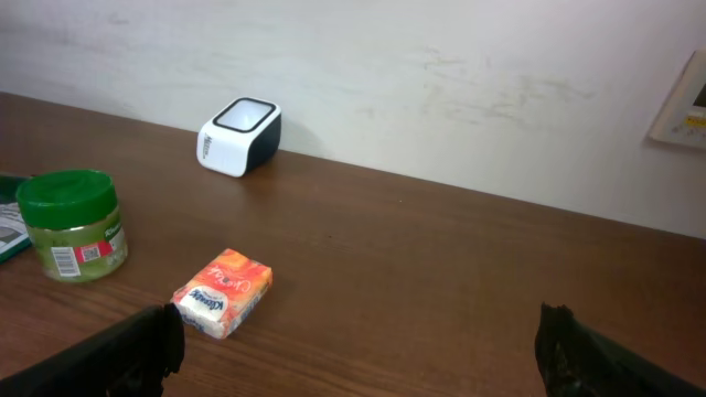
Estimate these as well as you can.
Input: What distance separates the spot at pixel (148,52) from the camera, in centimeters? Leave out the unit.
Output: 63
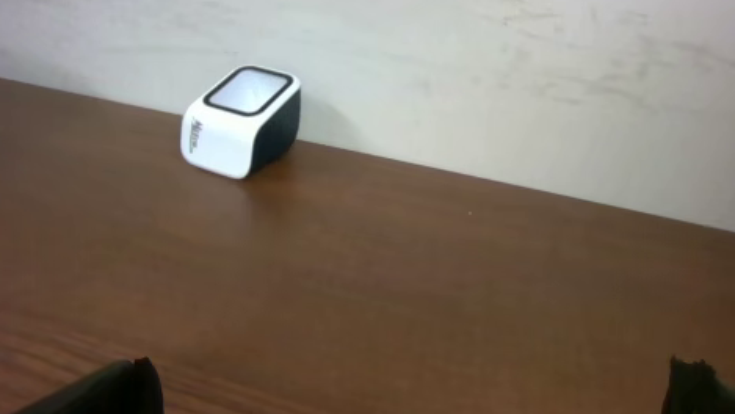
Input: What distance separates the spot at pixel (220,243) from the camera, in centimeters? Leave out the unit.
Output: 44
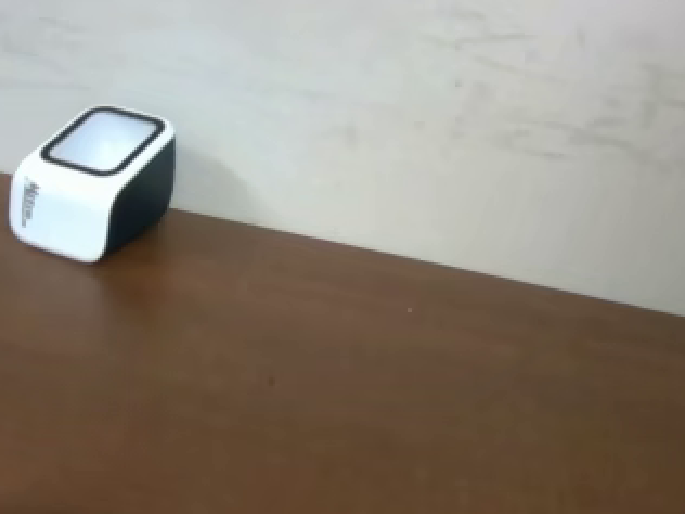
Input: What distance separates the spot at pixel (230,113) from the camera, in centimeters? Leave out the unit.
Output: 62
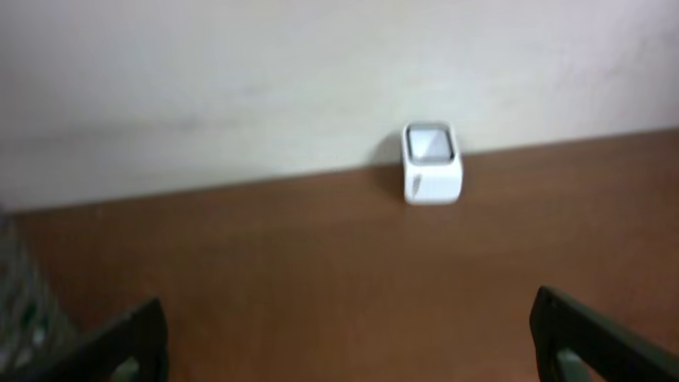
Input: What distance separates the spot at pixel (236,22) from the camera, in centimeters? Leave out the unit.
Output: 50
